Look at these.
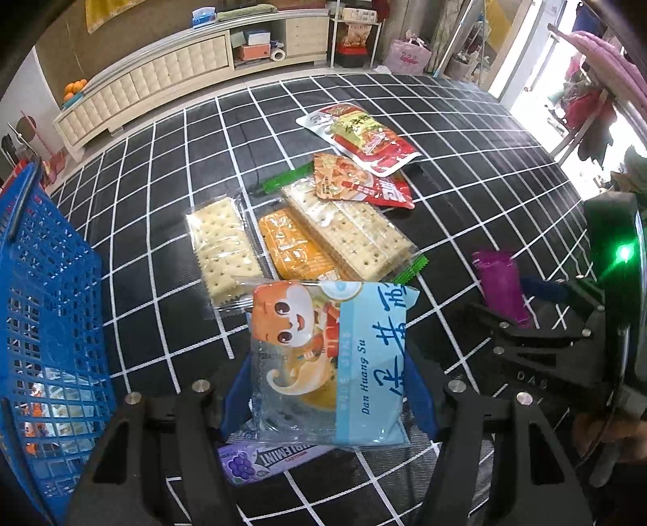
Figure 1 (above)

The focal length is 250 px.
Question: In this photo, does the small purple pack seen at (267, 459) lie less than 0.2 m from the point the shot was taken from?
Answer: Yep

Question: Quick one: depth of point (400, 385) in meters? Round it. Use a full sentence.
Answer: Relative to the camera, point (400, 385) sits at a depth of 0.09 m.

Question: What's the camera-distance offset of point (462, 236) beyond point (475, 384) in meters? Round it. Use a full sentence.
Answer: Measured from the camera, point (462, 236) sits behind point (475, 384) by 0.05 m.

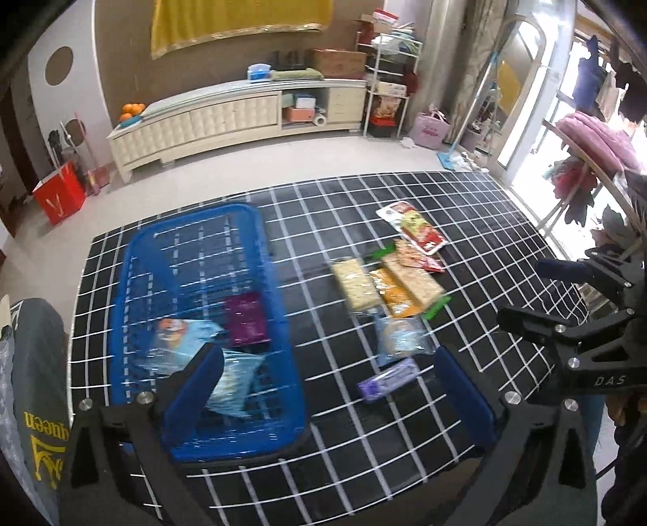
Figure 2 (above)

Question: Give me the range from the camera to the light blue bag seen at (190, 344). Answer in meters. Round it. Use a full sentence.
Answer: From the viewpoint of this photo, the light blue bag seen at (190, 344) is 0.23 m away.

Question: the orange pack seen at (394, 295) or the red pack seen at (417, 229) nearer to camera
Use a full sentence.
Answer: Out of the orange pack seen at (394, 295) and the red pack seen at (417, 229), closest to the camera is the orange pack.

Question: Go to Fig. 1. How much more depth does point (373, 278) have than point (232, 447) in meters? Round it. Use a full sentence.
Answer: Behind point (232, 447), at a greater camera distance, sits point (373, 278), by 0.05 m.

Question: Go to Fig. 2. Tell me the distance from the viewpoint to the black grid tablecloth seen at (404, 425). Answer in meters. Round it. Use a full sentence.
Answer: The camera sees the black grid tablecloth seen at (404, 425) at a depth of 0.26 m.

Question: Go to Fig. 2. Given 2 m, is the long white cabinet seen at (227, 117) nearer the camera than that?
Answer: Yep

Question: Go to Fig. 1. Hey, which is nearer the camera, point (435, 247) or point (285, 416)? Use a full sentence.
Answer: When point (435, 247) and point (285, 416) are compared by distance to the camera, the closer is point (285, 416).

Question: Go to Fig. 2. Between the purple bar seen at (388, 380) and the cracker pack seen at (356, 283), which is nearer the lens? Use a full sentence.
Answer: Looking at the cracker pack seen at (356, 283) and the purple bar seen at (388, 380), the camera sits closer to the purple bar.

